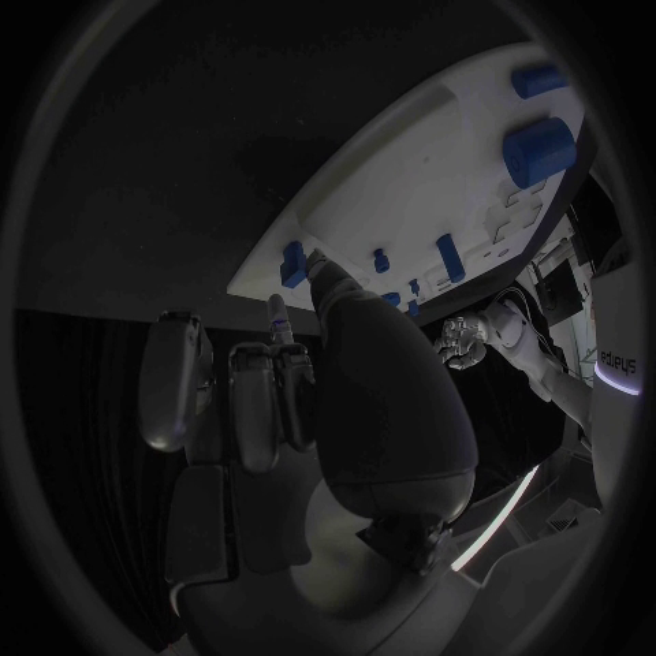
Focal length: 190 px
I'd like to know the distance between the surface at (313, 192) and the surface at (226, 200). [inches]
2.3 inches

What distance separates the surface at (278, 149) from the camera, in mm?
83 millimetres

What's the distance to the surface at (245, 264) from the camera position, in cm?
15.4 centimetres

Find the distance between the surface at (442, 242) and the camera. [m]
0.151 metres

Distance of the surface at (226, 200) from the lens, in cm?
10.0 centimetres

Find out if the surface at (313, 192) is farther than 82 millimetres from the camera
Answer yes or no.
yes

